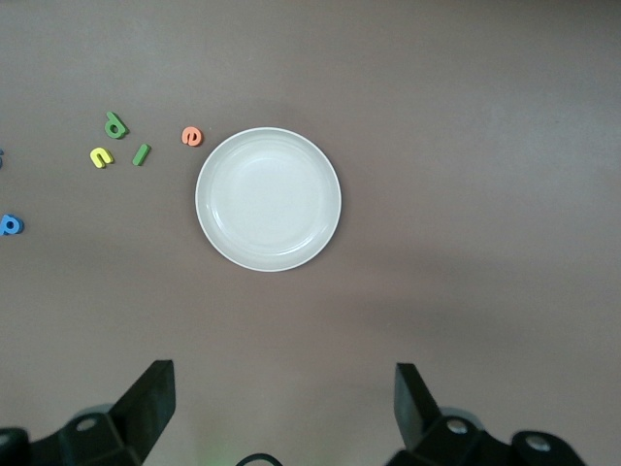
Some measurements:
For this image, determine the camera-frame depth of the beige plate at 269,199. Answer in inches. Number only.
20.9
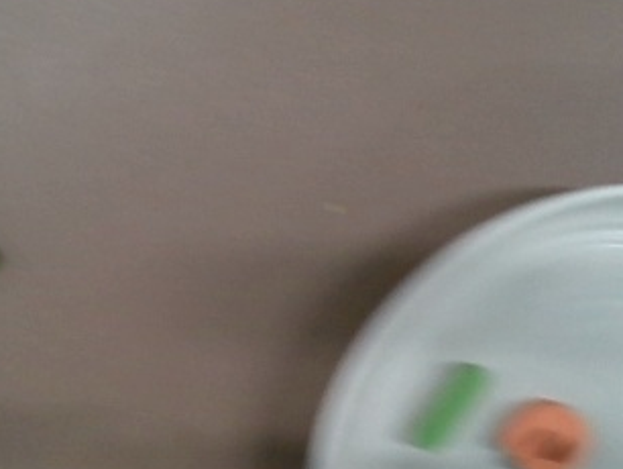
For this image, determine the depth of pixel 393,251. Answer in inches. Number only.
10.3
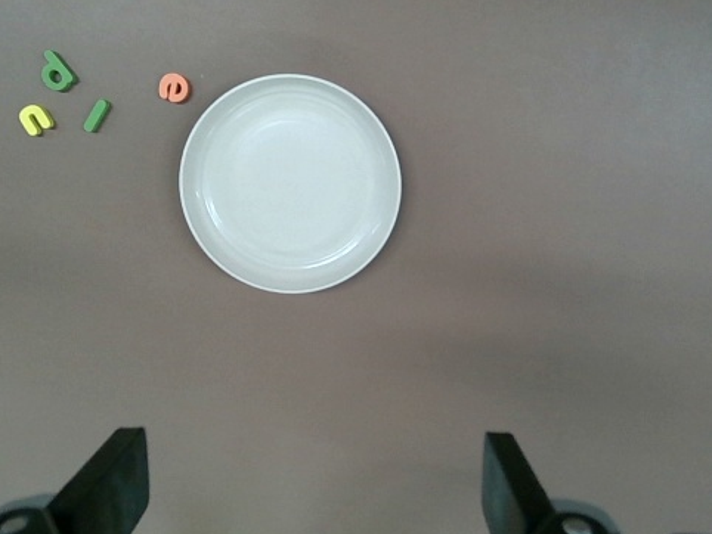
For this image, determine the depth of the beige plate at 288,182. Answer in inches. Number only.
20.8
